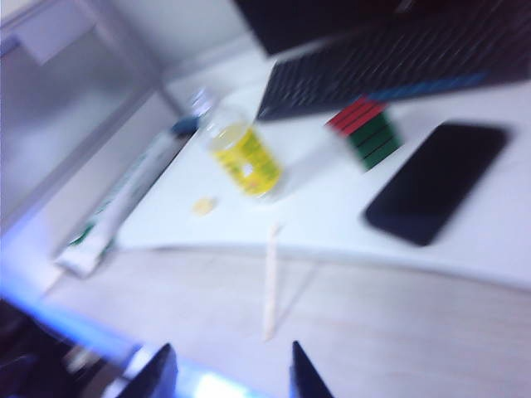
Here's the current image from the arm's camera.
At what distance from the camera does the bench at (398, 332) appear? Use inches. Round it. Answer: 14 inches.
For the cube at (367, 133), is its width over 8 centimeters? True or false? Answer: False.
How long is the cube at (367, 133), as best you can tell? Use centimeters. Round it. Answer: 8 centimeters.
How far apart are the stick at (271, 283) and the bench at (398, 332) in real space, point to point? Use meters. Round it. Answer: 0.18 meters.
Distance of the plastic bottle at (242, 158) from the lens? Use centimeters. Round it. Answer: 47 centimeters.
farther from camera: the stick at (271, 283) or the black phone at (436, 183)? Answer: The stick.
